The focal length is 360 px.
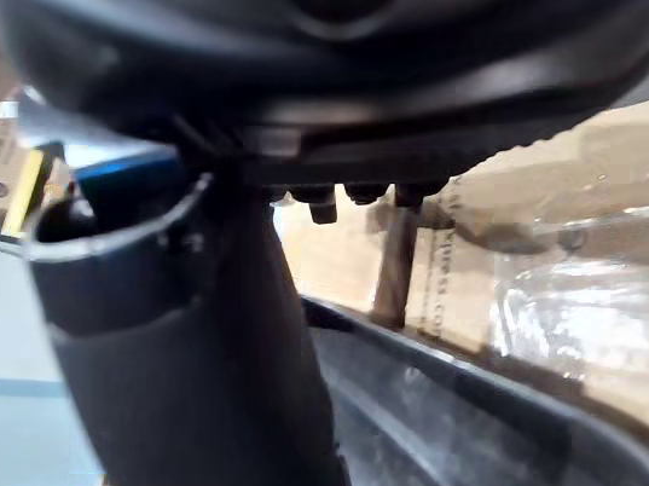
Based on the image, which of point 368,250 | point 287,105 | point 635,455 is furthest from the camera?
point 368,250

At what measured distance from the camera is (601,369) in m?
0.093

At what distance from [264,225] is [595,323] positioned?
92 millimetres

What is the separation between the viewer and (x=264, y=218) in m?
0.066

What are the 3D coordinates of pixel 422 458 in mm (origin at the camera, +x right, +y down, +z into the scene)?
(30, 67, 111)

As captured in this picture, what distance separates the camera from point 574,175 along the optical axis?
11.1 cm

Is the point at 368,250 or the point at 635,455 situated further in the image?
the point at 368,250

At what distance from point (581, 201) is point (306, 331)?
3.44 inches

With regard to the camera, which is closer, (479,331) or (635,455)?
(635,455)

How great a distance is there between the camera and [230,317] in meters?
0.056

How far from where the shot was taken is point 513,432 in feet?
0.318

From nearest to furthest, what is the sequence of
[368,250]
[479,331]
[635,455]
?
[635,455] < [479,331] < [368,250]

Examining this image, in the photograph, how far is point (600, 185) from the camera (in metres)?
0.106

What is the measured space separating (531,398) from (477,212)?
0.202ft

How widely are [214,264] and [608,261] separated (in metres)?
0.103

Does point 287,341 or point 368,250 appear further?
point 368,250

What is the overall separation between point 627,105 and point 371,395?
11.5 centimetres

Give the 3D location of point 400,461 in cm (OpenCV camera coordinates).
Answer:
(2.4, 7.0, 11.5)

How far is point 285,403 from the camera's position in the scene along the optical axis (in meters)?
0.067

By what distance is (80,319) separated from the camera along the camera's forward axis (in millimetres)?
51

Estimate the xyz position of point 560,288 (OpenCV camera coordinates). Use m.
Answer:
(0.067, 0.013, 0.107)

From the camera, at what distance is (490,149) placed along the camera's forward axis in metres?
0.064
